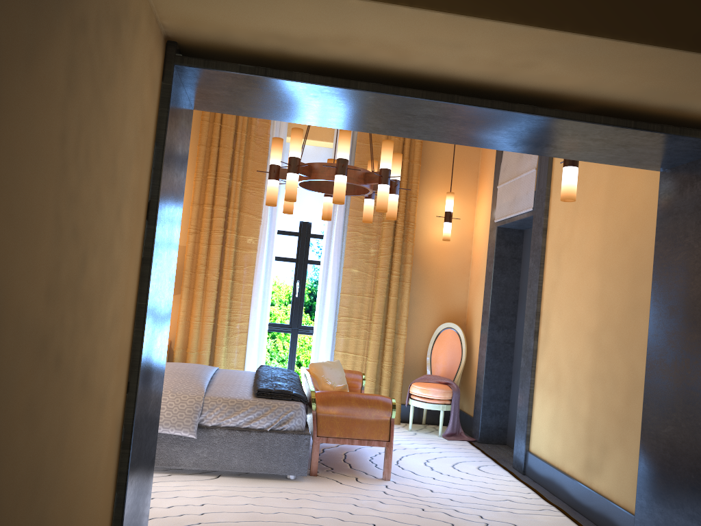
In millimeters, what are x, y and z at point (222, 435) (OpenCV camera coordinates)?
(-856, 1069, 4069)

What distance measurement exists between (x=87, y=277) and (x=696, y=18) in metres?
2.11

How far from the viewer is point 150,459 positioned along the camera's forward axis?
2.74 m

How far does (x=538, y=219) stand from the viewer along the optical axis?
514 centimetres

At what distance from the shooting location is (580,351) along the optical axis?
4299mm

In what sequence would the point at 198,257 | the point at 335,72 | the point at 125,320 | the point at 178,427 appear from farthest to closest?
the point at 198,257, the point at 178,427, the point at 335,72, the point at 125,320

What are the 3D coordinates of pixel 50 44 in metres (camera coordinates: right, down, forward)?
(-0.62, -0.48, 1.25)

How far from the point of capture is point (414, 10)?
193 centimetres

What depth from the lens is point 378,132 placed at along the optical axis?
3014mm

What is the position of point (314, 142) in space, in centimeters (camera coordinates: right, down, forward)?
(-40, -149, 676)

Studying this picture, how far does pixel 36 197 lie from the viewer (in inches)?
49.8

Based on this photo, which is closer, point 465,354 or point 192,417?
point 192,417

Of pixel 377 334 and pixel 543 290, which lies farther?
pixel 377 334

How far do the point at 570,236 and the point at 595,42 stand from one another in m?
2.77

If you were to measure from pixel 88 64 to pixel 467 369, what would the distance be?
18.7 ft

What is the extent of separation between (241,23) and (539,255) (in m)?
3.56

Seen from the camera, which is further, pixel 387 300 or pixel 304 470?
pixel 387 300

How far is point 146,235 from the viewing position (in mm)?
2319

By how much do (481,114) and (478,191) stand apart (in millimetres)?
4425

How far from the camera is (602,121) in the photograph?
2.57 m

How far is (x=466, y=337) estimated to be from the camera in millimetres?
6795

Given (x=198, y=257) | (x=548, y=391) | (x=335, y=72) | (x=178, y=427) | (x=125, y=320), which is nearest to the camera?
(x=125, y=320)

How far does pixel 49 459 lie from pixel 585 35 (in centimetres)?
202
